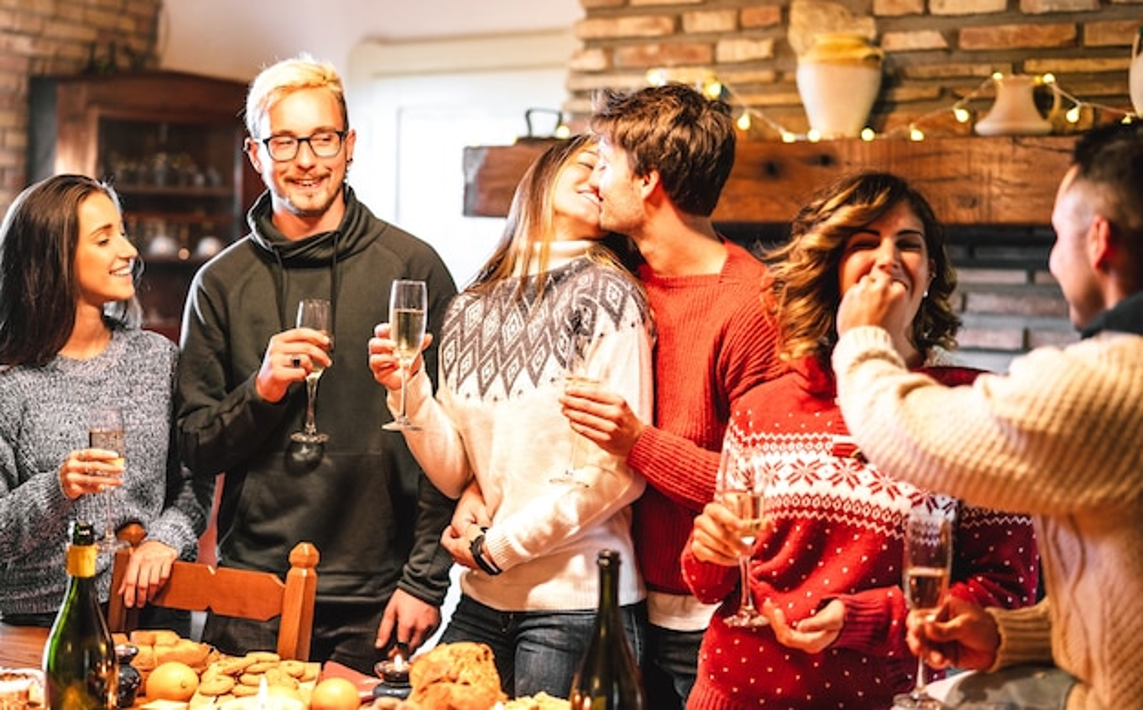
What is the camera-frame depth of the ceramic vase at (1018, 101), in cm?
425.8
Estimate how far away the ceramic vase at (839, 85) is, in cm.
450.8
